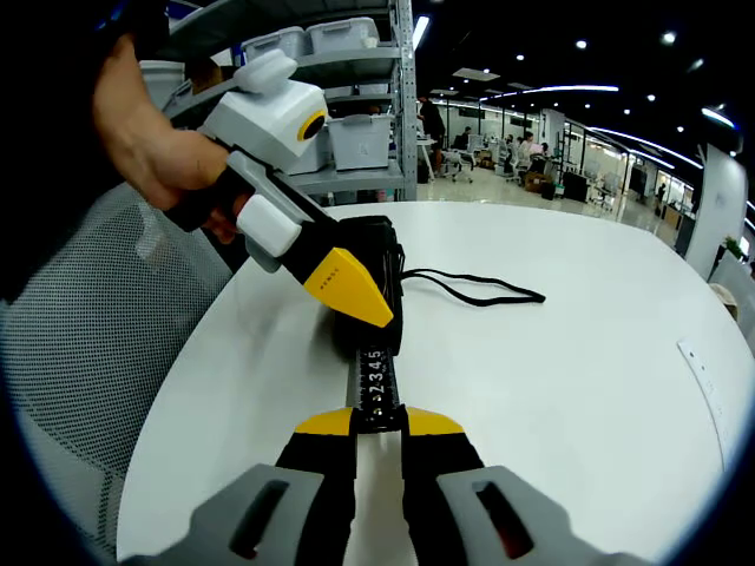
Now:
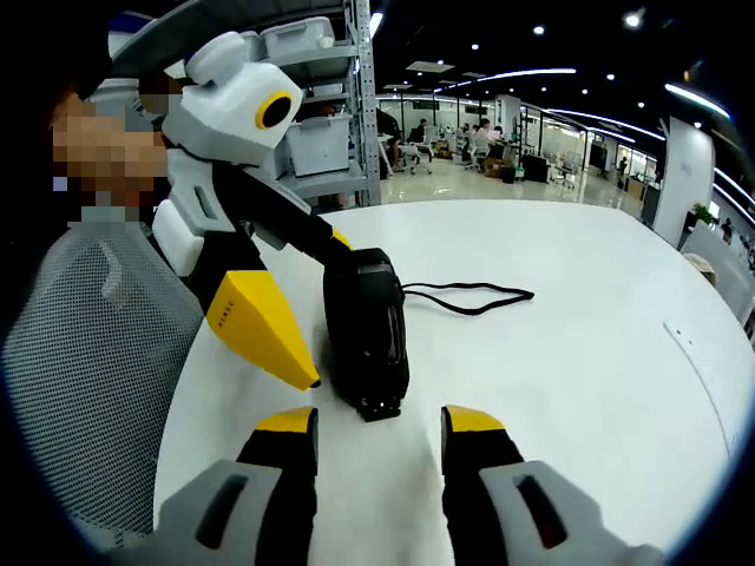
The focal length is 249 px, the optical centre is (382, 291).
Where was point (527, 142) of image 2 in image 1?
[570, 159]
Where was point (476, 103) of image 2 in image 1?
[521, 115]
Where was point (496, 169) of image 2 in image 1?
[536, 183]
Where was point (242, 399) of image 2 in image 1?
[246, 353]
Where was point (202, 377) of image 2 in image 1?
[214, 332]
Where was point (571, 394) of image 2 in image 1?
[567, 398]
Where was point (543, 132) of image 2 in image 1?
[585, 151]
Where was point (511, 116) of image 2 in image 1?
[554, 131]
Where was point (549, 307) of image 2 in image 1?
[559, 312]
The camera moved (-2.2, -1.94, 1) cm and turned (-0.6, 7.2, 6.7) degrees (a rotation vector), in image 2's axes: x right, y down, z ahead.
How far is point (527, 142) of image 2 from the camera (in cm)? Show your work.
Same point in image 1: (570, 159)
Lens distortion: too large to triangulate
Estimated depth: about 419.6 cm
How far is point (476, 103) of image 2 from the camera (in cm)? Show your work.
Same point in image 1: (521, 115)
Lens distortion: too large to triangulate
Estimated depth: about 487.0 cm
